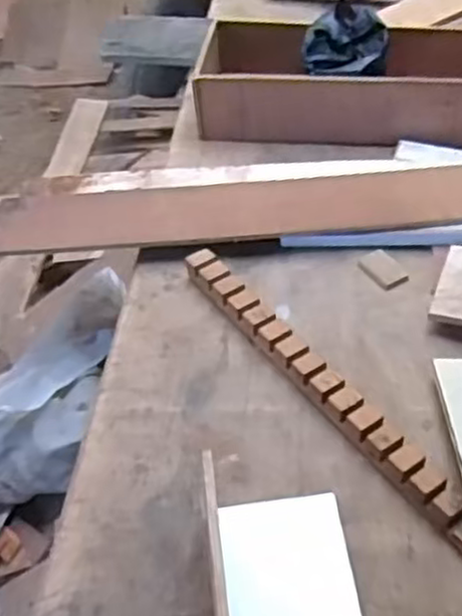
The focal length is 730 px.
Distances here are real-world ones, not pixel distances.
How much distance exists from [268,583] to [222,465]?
149 mm

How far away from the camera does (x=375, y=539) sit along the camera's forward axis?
74.1 cm

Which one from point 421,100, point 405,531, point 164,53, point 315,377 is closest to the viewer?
point 405,531

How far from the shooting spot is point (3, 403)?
1.128 meters

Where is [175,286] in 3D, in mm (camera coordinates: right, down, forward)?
(-77, -28, 1045)

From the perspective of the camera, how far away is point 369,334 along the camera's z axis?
95.5cm

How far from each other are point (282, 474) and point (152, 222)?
464 mm

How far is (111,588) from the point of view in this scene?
2.402 ft

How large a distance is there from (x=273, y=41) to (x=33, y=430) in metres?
0.846

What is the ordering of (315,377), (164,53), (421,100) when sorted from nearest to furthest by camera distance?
(315,377)
(421,100)
(164,53)

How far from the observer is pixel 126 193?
1.157 m

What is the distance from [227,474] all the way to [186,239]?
0.396 meters

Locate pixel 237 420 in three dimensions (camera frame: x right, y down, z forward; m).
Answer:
(0.008, 0.136, 0.867)

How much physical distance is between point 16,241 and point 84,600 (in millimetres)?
539

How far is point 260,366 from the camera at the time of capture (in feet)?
3.021

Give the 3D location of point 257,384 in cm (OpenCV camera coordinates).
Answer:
(3.4, 9.6, 90.1)

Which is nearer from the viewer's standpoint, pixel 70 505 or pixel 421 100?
pixel 70 505

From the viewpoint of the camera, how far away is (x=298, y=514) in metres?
0.770

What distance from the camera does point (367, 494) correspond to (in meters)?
0.778

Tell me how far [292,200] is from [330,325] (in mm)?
258

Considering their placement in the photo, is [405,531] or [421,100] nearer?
[405,531]

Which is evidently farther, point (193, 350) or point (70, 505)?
point (193, 350)

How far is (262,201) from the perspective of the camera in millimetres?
1140
